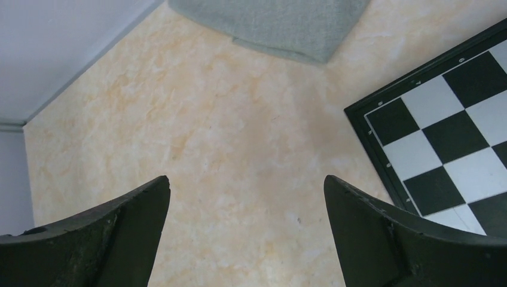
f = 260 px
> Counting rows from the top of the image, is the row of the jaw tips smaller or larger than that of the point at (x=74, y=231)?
Smaller
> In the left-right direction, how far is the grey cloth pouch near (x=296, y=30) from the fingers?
Right 5.6 cm
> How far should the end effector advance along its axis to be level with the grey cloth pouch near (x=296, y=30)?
Approx. 22.1 cm
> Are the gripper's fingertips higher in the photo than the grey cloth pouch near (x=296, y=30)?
No
